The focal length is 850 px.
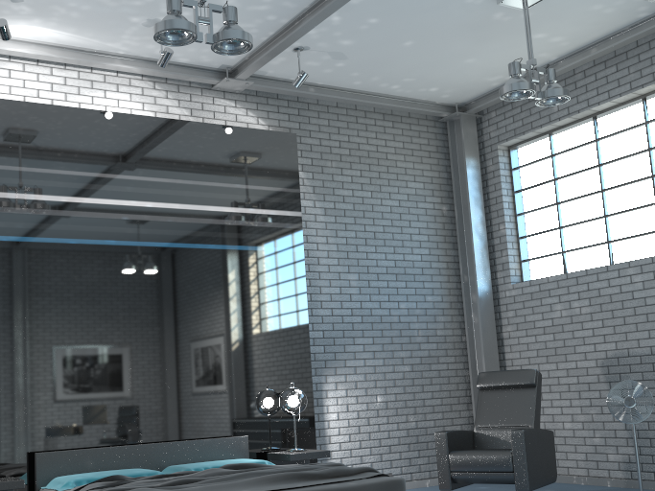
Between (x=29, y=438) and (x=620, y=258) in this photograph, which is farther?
(x=620, y=258)

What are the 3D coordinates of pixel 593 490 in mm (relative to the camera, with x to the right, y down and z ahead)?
(2354, 2180, 7685)

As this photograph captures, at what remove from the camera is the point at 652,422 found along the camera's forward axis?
24.8 feet

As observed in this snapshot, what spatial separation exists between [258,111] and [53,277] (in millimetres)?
2691

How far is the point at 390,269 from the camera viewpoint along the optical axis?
883cm

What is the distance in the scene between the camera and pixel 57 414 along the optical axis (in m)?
6.55

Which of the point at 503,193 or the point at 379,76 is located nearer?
the point at 379,76

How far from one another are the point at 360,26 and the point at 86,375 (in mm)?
3662

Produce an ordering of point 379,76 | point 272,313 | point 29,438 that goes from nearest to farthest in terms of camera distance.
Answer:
point 29,438 < point 272,313 < point 379,76

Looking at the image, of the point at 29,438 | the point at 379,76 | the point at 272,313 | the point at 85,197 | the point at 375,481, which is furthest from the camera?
the point at 379,76

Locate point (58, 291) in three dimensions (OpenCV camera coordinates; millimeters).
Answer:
(-2172, 367, 6739)

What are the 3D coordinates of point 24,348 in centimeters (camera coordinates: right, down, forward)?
(-238, 81, 651)

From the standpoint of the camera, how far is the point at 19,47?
22.5ft

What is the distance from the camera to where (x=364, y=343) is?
27.8ft

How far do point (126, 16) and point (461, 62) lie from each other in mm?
3246

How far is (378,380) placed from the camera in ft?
27.9

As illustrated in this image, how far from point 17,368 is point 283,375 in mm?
2398

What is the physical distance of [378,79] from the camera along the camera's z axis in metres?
8.45

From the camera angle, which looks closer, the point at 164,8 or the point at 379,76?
the point at 164,8

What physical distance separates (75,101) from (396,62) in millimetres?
2967

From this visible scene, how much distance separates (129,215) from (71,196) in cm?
52

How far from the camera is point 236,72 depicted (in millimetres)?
7865

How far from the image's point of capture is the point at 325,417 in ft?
26.5
